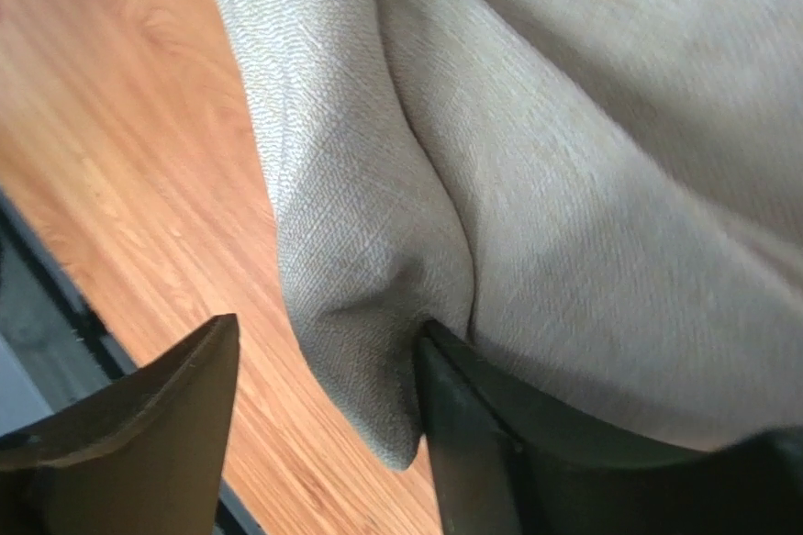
### Is the fingertip distance to the cloth at x=591, y=122 shorter than 20 centimetres? (yes/no)
Yes

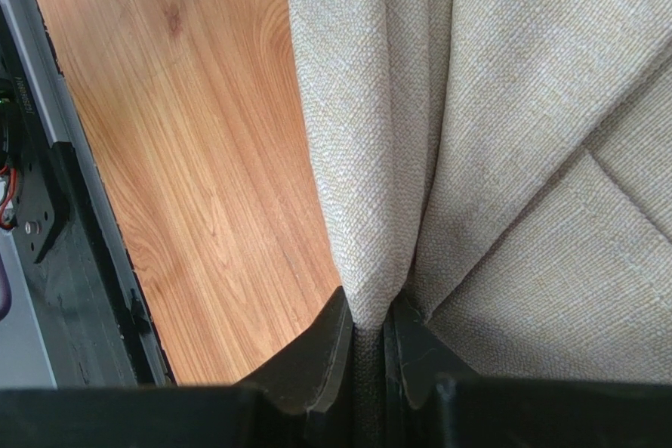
### Is the fingertip distance to the cloth at x=584, y=128 shorter than 5 centimetres? (yes/no)
No

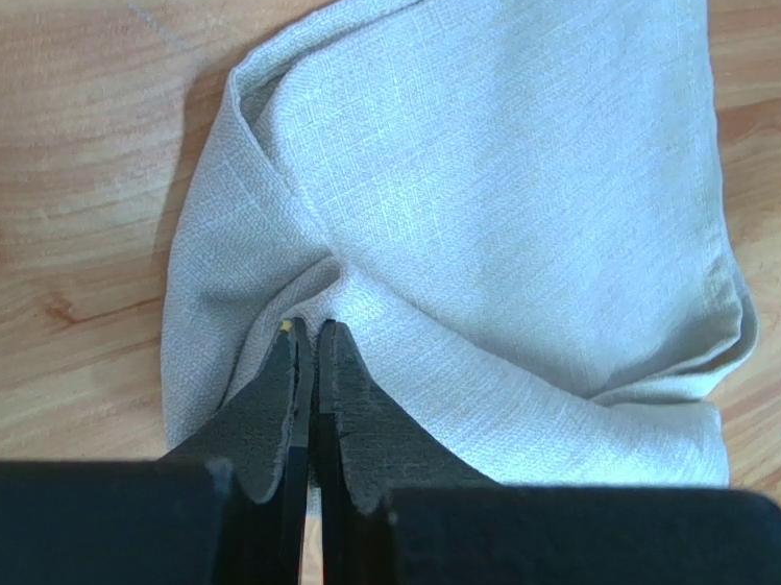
### Is the fingertip distance to the cloth at x=457, y=196 shorter than 3 centimetres? (yes/no)
No

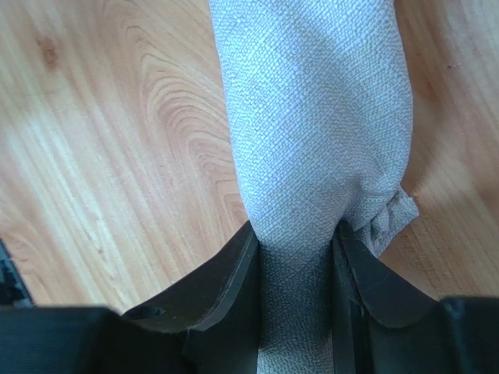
### Is the fingertip distance to the cloth at x=317, y=87 shorter than 3 centimetres? (yes/no)
No

